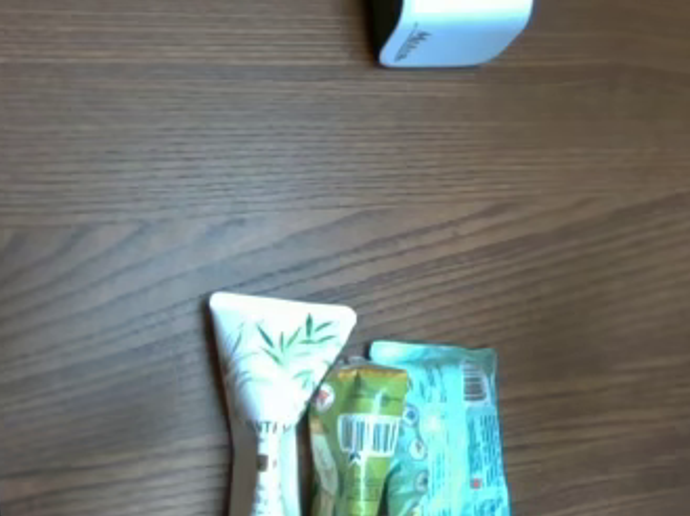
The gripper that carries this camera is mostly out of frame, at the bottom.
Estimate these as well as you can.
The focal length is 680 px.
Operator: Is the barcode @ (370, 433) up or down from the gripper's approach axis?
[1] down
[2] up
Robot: [1] down
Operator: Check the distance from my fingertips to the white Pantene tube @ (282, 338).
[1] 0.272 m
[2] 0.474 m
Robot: [1] 0.272 m
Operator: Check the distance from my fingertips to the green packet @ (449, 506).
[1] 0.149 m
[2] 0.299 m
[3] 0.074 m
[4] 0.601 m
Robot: [2] 0.299 m
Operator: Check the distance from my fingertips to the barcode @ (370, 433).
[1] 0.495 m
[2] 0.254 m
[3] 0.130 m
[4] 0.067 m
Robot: [2] 0.254 m
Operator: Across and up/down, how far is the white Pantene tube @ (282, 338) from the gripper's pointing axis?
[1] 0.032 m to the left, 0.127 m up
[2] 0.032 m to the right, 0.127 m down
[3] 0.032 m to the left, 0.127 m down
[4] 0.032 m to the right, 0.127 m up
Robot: [3] 0.032 m to the left, 0.127 m down
